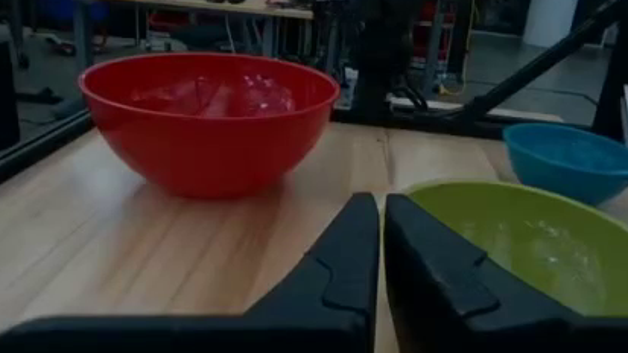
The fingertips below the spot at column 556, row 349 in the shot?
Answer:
No.
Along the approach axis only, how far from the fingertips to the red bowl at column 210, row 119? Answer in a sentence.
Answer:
The gripper's remaining advance to be level with the red bowl at column 210, row 119 is 287 mm.
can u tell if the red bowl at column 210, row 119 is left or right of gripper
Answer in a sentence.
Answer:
Relative to the end effector, the red bowl at column 210, row 119 falls on the left.
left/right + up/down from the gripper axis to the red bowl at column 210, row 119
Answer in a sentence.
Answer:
The sideways and vertical offset from the gripper's axis to the red bowl at column 210, row 119 is 121 mm to the left and 71 mm down.
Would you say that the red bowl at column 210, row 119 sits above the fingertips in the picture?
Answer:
Yes.
